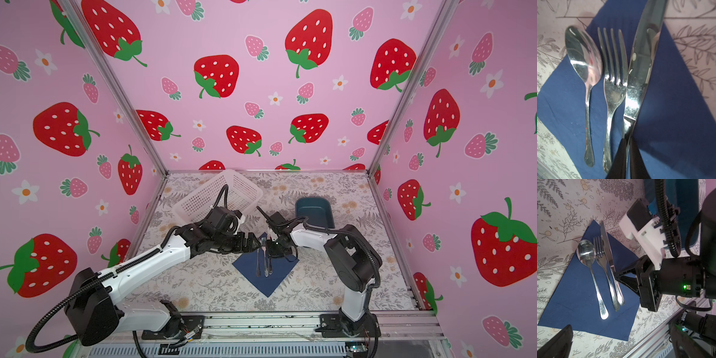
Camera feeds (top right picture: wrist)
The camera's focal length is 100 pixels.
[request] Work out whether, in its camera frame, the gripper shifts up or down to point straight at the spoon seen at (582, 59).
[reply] Needs to go up.
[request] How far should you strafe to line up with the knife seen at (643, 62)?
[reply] 1.1cm right or so.
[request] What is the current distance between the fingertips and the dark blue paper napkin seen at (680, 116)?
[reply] I'd put it at 5.4cm.
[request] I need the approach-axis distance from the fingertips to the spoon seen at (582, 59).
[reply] 1.8cm ahead.
